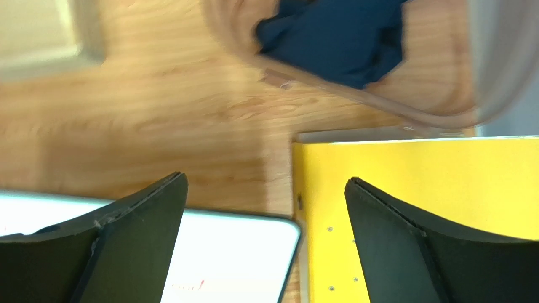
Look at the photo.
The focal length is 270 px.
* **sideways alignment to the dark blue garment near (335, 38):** Right by 3.0 in.
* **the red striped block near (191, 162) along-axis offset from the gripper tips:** Not in frame.
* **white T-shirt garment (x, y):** Not found.
